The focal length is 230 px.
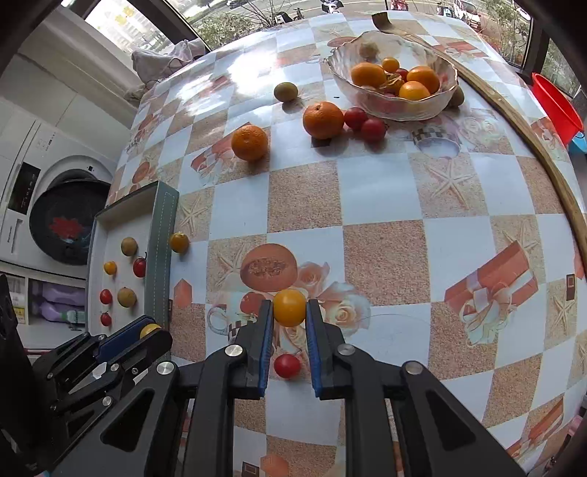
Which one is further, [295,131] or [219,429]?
[295,131]

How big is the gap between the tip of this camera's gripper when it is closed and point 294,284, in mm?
51

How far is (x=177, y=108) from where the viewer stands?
321mm

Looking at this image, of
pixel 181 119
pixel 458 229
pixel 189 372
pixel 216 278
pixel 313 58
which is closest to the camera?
pixel 189 372

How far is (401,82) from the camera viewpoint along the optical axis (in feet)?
0.489

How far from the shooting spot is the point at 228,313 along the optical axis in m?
0.194

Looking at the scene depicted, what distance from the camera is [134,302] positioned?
0.231 m

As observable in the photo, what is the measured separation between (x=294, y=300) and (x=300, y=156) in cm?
14.5

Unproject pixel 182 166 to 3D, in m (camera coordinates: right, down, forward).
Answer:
(-0.142, -0.114, 0.265)

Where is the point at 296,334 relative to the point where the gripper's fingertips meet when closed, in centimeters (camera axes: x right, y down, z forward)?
(0.6, 3.0, 4.0)

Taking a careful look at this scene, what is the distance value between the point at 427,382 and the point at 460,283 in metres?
0.120

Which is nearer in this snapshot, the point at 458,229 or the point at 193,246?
the point at 458,229

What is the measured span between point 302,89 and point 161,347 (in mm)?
297

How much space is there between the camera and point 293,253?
18.4 centimetres

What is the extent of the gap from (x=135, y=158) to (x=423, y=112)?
1.491 ft

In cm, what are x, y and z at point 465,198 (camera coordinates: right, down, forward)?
(14.6, -4.3, 14.0)

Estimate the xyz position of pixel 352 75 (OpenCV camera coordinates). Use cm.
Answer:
(6.6, -17.8, 17.0)

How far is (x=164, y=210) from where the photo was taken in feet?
0.750

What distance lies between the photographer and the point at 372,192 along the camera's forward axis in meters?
0.170

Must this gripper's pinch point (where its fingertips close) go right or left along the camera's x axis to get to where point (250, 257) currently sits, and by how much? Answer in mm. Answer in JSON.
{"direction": "left", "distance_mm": 34}

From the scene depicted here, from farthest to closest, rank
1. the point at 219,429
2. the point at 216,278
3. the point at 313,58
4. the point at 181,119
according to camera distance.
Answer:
the point at 181,119 > the point at 313,58 > the point at 216,278 > the point at 219,429

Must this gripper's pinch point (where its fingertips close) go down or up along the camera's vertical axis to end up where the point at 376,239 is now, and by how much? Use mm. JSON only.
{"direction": "up", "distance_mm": 45}

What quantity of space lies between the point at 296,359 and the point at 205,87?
1.403ft

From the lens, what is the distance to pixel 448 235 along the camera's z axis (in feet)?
0.465

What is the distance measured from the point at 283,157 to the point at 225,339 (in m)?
0.181

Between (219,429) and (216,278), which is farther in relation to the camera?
(216,278)

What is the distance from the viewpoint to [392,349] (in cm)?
14.1
